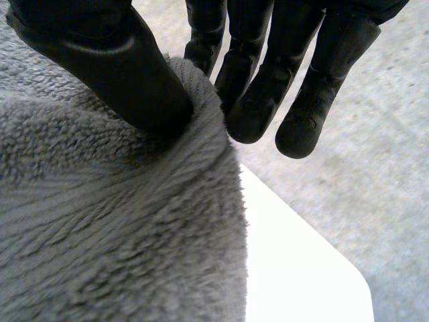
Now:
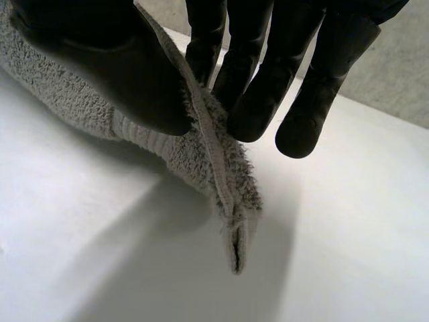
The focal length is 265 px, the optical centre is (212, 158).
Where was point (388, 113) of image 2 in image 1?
[328, 243]
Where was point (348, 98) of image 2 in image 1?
[297, 218]
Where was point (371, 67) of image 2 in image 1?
[324, 199]
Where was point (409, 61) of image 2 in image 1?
[356, 208]
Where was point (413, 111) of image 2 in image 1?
[349, 249]
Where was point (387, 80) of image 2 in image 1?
[334, 216]
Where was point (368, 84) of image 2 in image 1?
[318, 212]
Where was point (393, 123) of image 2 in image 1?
[326, 258]
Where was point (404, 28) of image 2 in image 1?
[358, 180]
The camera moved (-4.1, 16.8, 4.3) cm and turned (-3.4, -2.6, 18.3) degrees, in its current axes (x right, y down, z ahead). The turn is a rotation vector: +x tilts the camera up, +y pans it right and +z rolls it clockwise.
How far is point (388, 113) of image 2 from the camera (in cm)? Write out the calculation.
In image 1: (328, 243)
Lens distortion: small
With the camera's turn undone = (328, 243) rotated by (3.4, 2.6, -18.3) degrees = (360, 185)
Parallax in y = 185 - 113 = 72 px
Pixels from centre = 185 - 158 = 27 px
Depth = (focal length * move down - pixels from centre * move ahead) / parallax = (265 * 16.8 - 27 * 4.3) / 72 = (4452 - 116.1) / 72 = 4335.9 / 72 = 60.2 cm
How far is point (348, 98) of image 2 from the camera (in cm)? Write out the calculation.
In image 1: (297, 218)
Lens distortion: small
With the camera's turn undone = (297, 218) rotated by (3.4, 2.6, -18.3) degrees = (322, 171)
Parallax in y = 171 - 98 = 73 px
Pixels from centre = 171 - 158 = 13 px
Depth = (focal length * move down - pixels from centre * move ahead) / parallax = (265 * 16.8 - 13 * 4.3) / 73 = (4452 - 55.9) / 73 = 4396.1 / 73 = 60.2 cm
